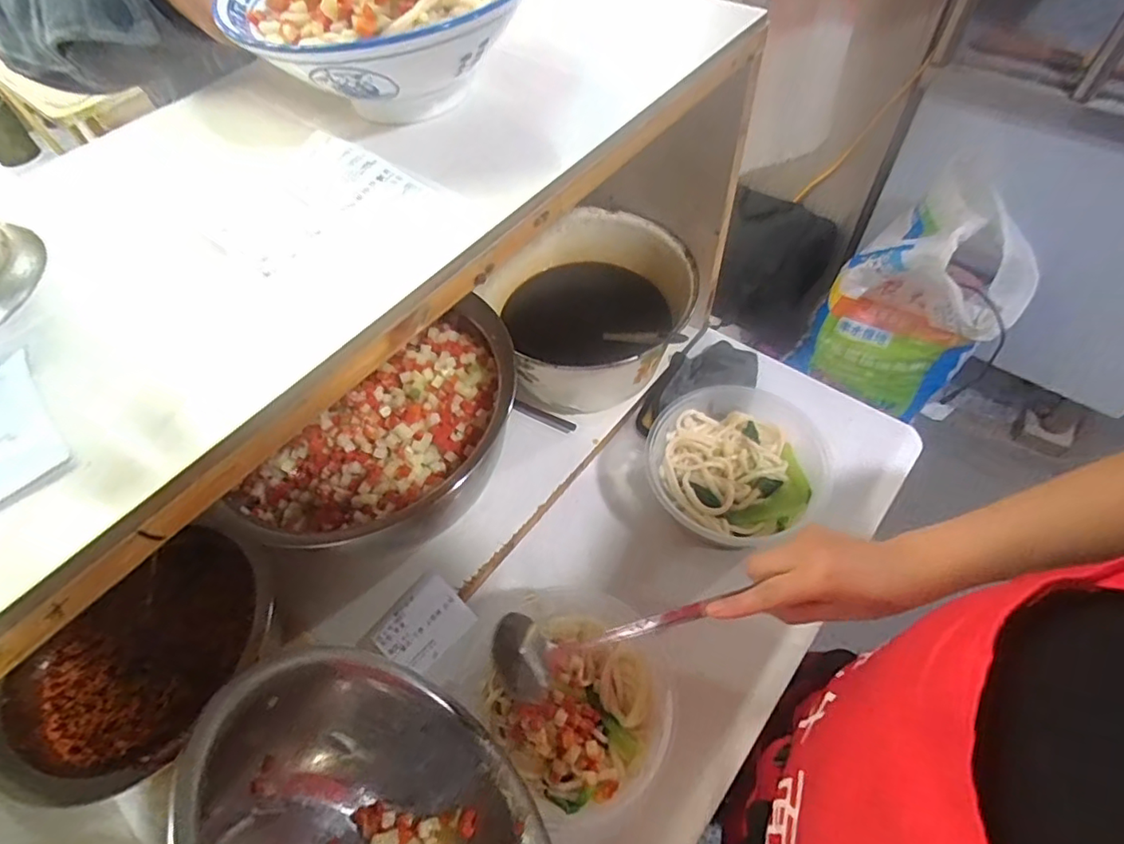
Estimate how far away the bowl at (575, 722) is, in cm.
47.7
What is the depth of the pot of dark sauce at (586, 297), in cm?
64.8
